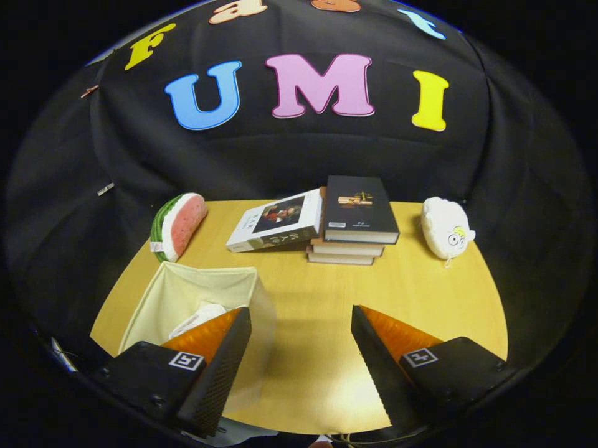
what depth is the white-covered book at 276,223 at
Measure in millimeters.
507
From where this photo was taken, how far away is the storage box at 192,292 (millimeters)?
354
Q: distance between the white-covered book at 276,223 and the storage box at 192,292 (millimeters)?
274
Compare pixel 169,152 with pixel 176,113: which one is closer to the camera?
pixel 176,113
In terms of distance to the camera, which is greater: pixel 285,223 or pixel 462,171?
pixel 462,171
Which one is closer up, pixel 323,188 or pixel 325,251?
pixel 325,251
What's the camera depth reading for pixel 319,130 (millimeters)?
666
